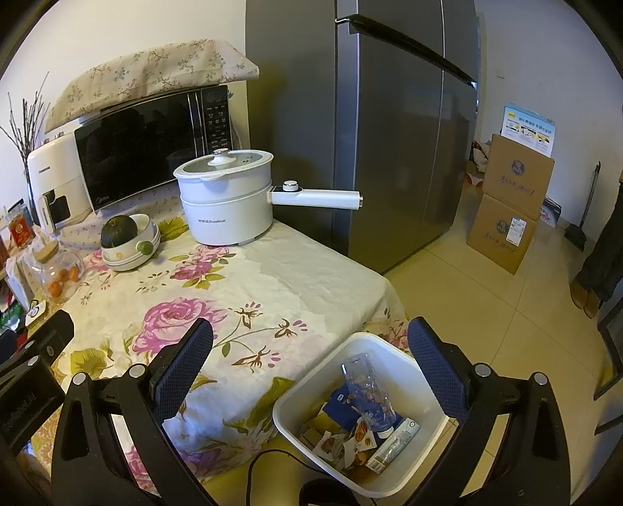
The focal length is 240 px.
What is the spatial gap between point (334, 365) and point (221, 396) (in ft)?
0.670

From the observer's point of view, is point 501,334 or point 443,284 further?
point 443,284

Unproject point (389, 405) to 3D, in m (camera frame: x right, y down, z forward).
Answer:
(0.147, 0.284, 0.368)

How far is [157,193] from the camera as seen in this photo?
23.03 inches

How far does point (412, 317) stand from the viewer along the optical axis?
29.04 inches

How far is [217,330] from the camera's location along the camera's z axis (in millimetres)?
342

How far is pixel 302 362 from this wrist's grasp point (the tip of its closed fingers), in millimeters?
206

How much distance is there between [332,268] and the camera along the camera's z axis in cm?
46.7

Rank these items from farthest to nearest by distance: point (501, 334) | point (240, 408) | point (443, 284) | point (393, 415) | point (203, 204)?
point (443, 284) → point (501, 334) → point (203, 204) → point (393, 415) → point (240, 408)

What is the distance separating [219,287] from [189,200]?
7.92 inches

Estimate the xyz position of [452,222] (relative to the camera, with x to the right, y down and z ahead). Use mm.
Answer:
(777, -174, 1150)

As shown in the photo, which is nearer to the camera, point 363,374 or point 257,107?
point 363,374

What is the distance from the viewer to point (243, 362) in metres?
0.297

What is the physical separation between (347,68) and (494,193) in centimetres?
91.5

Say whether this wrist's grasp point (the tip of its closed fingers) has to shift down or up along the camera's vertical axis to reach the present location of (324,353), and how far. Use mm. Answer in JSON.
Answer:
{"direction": "down", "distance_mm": 105}

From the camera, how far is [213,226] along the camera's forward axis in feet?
1.580

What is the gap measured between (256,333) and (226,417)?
0.140 meters

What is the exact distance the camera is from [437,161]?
752 millimetres

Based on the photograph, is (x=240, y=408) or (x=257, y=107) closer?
(x=240, y=408)

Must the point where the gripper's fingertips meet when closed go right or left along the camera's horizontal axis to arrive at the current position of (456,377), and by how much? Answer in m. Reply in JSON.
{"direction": "right", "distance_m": 0.049}

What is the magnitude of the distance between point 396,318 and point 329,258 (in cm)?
19.6

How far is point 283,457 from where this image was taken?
0.389m

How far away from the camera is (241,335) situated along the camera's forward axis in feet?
1.106

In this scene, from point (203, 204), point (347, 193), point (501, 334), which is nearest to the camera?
point (203, 204)

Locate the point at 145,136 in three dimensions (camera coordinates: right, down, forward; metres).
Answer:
(-0.430, -0.307, 0.456)

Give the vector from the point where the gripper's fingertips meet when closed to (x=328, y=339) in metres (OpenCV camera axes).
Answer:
(0.024, 0.088, 0.204)

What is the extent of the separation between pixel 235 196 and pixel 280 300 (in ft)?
0.745
